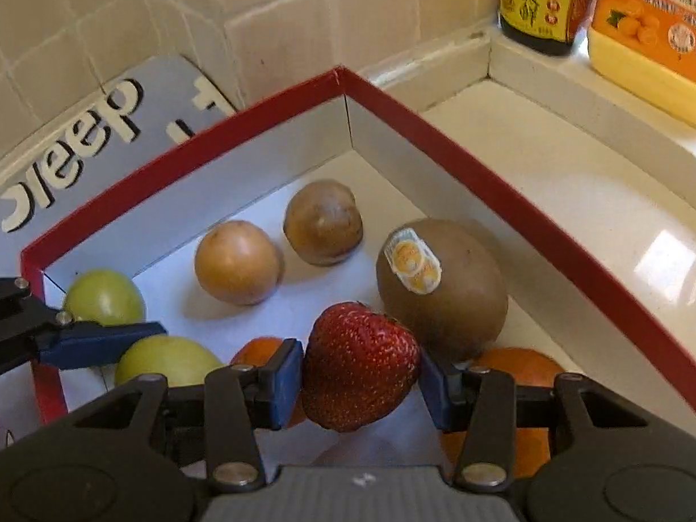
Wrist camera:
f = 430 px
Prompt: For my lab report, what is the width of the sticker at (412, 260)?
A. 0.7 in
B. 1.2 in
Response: A

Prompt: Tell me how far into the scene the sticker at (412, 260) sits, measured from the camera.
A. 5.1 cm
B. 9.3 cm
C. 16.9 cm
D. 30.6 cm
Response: C

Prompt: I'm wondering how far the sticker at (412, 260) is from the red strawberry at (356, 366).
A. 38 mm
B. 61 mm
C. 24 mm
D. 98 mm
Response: B

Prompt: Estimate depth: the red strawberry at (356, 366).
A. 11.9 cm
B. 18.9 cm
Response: A

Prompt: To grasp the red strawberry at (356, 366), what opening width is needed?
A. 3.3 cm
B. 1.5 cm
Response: A

